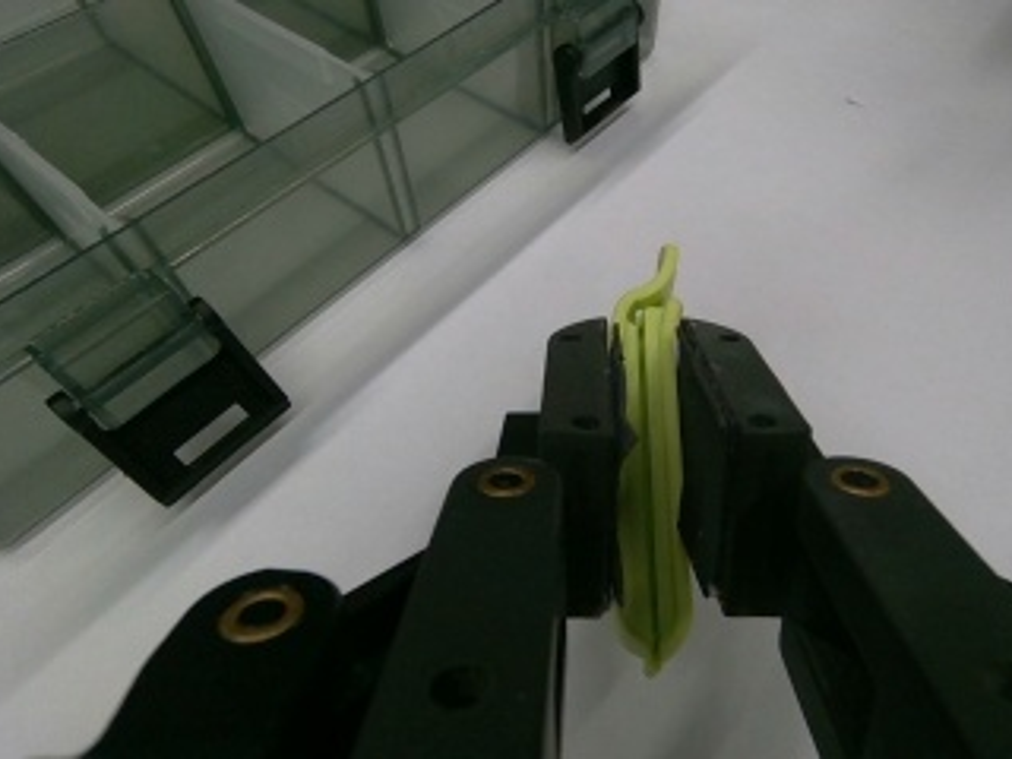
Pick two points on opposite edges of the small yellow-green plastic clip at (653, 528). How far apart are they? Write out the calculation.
Real span: about 5.4 cm
Edge pixels: (651, 280), (655, 672)
Apparent span = sqrt((655 - 651)^2 + (672 - 280)^2) = 392 px
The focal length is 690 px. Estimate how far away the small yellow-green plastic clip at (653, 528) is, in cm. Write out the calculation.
Distance from the camera = focal length * real span / apparent span = 690 * 5.4 / 392 = 9.5 cm
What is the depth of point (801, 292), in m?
0.151
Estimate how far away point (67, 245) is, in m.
0.154
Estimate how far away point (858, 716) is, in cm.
6.3
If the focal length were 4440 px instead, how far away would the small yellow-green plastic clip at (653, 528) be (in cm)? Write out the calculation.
Distance from the camera = focal length * real span / apparent span = 4440 * 5.4 / 392 = 61.2 cm
